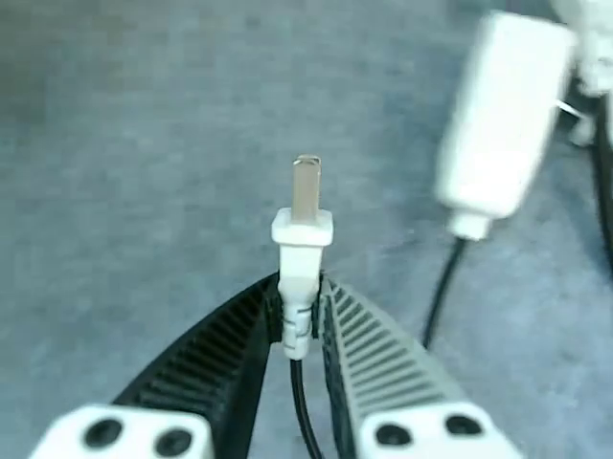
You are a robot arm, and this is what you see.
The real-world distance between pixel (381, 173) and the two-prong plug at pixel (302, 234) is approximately 5.7 cm.
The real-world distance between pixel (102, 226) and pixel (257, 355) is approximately 11.6 cm.
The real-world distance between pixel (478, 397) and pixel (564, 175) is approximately 8.5 cm.
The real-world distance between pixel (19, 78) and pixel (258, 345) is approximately 16.9 cm.
